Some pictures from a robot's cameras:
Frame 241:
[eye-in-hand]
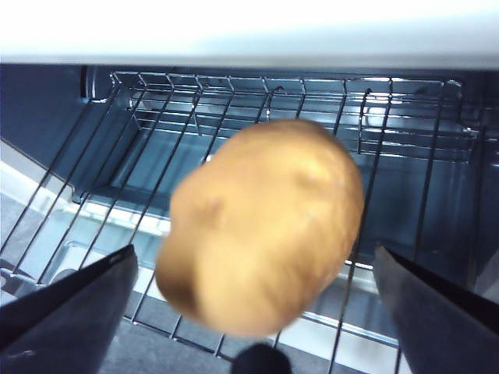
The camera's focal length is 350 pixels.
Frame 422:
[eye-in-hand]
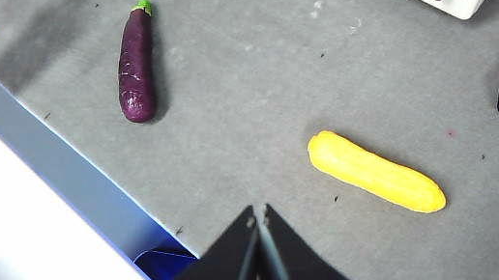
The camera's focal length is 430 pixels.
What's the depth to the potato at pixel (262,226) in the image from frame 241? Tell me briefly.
Estimated at 9.8 cm.
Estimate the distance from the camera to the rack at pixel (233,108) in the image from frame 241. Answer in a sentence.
The camera is 27.7 cm from the rack at pixel (233,108) in the image from frame 241.
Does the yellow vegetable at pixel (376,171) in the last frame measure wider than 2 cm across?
Yes.
